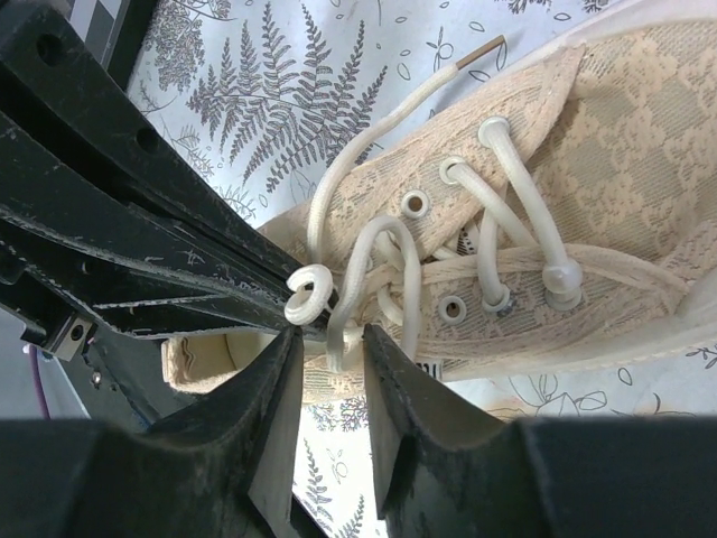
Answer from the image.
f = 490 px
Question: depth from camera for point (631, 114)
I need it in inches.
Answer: 5.3 in

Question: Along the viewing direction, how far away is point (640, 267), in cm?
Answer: 12.3 cm

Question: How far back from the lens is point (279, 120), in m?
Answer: 0.267 m

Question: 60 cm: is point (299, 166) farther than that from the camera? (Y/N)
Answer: N

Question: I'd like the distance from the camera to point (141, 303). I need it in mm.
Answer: 157 mm

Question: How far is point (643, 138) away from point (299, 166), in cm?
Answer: 16.7 cm

